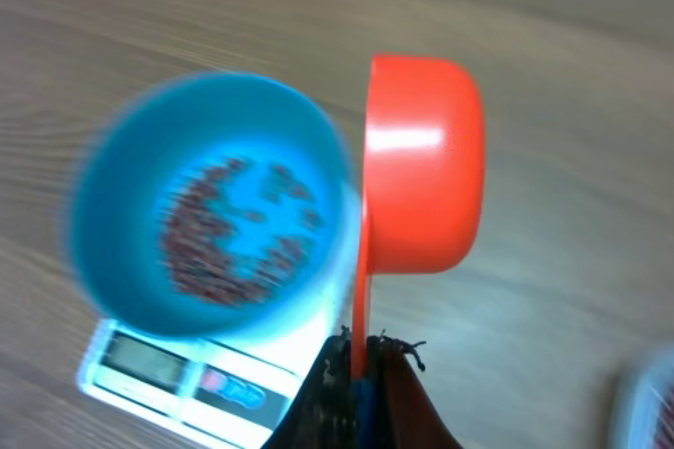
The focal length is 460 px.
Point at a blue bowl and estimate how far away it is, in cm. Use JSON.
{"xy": [214, 118], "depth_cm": 31.7}
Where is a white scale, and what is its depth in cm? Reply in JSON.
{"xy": [207, 386], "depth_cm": 30.4}
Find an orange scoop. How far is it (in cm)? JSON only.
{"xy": [425, 153], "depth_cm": 10.4}
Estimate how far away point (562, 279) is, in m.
0.336
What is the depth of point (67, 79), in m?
0.433
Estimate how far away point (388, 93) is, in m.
0.107
